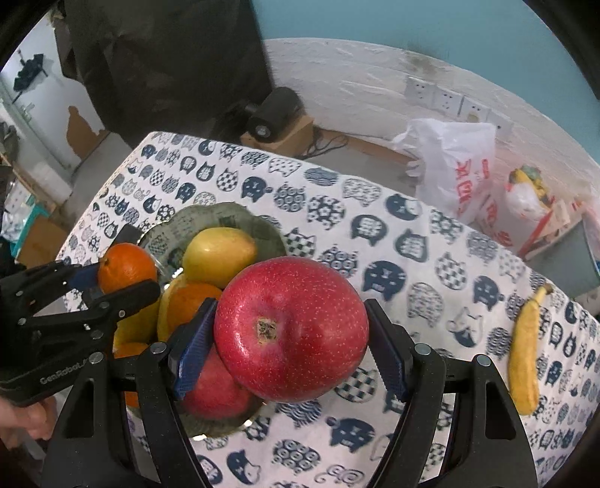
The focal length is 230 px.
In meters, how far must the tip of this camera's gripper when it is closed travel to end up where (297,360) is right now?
0.053

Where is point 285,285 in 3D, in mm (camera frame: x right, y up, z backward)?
(-2, -16, -88)

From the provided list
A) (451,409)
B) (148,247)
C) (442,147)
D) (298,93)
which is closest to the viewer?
(451,409)

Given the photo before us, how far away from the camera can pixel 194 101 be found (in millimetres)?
546

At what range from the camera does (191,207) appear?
0.831 feet

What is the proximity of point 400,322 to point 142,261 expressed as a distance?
0.687ft

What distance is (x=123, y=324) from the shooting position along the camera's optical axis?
17.8 cm

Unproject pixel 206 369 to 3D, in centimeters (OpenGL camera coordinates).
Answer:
(-5.7, -8.7, -13.5)

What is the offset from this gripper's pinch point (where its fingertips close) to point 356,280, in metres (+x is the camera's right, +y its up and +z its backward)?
(0.060, 0.002, -0.076)

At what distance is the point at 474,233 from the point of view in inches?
7.46

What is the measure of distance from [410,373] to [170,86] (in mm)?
706

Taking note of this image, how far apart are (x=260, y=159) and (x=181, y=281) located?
18.5 cm

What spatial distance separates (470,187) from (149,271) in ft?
2.222

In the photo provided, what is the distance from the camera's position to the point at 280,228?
26.2 centimetres

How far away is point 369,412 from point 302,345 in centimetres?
13.9

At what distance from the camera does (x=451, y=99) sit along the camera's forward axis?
16.90 inches

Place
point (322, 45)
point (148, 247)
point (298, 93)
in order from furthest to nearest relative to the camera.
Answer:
point (298, 93), point (322, 45), point (148, 247)

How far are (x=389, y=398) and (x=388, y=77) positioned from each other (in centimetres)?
73.6

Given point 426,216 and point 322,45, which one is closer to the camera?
point 426,216

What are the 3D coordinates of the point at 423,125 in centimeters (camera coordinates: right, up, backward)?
(33.8, 29.7, -45.7)

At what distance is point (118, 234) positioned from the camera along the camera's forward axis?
32.0cm

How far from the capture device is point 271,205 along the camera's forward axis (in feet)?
0.904

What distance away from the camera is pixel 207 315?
0.097 meters

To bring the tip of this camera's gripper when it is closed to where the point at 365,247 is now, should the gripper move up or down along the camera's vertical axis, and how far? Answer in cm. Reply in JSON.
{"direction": "up", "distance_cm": 3.3}

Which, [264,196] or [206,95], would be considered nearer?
[264,196]

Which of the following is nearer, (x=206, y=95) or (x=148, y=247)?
(x=148, y=247)

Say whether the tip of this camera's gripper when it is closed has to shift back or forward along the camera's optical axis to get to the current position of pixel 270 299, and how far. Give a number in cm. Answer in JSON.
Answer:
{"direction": "back", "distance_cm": 4.3}
